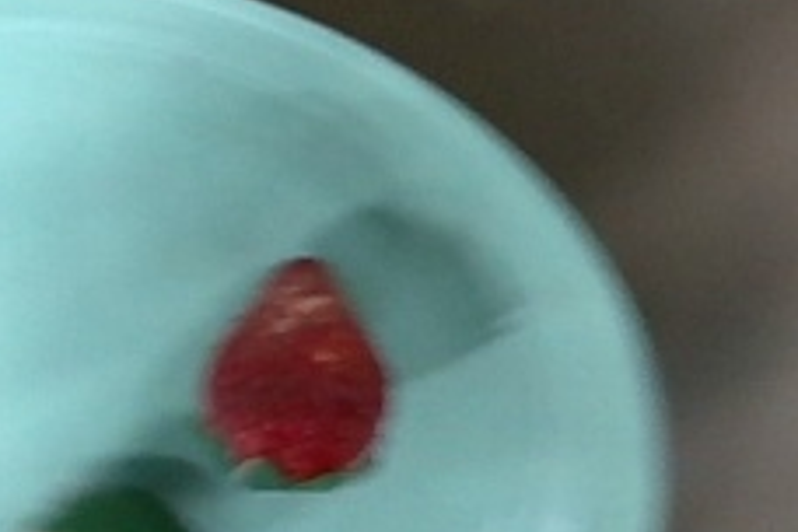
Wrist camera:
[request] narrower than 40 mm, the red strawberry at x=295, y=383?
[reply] Yes
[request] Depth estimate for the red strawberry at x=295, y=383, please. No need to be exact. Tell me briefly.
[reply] The distance between the lens and the red strawberry at x=295, y=383 is 208 mm.
